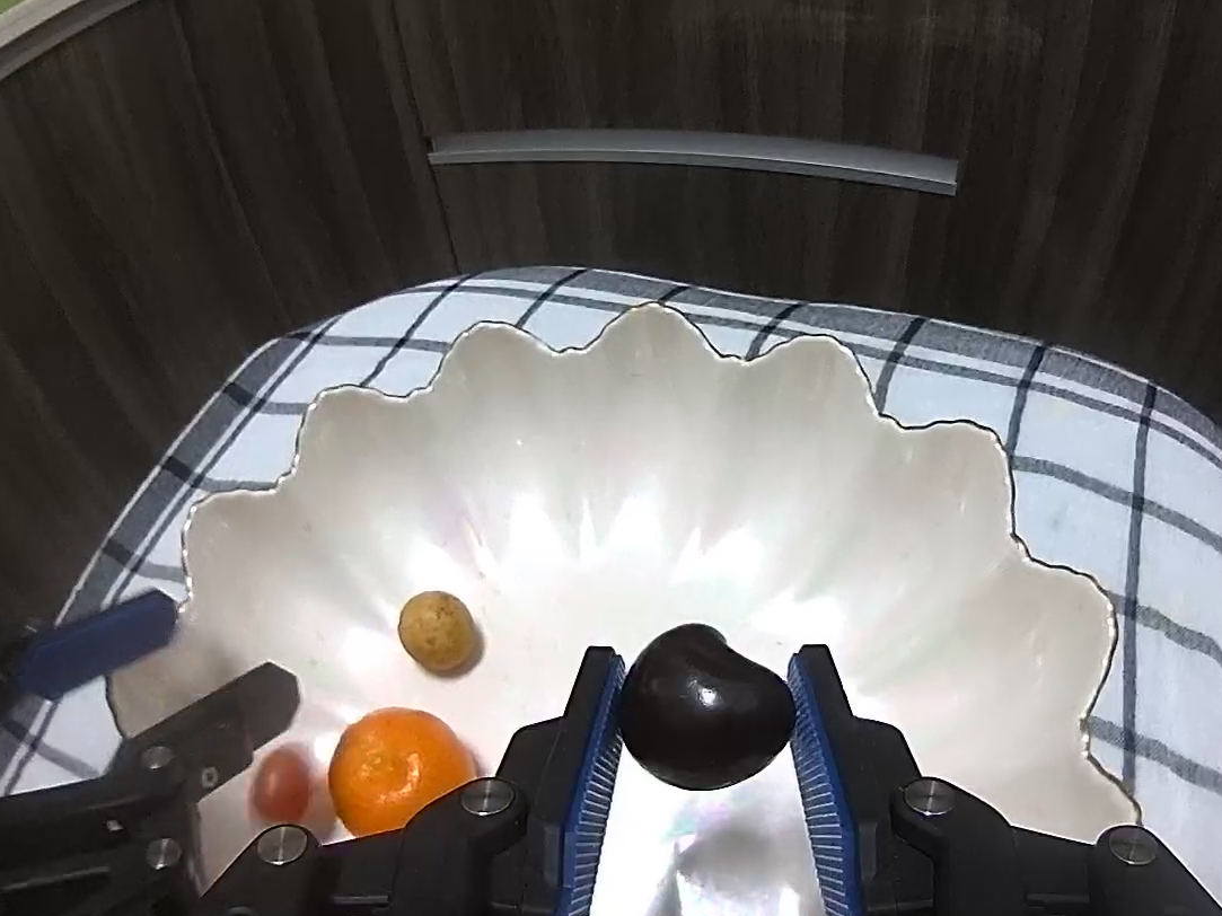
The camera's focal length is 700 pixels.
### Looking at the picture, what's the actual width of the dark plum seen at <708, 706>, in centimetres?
2.8 centimetres

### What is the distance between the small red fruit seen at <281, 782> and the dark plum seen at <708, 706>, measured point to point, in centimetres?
16.3 centimetres

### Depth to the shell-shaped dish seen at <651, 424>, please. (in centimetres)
24.7 centimetres

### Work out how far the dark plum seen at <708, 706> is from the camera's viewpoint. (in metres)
0.105 metres

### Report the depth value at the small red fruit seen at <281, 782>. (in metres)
0.175 metres

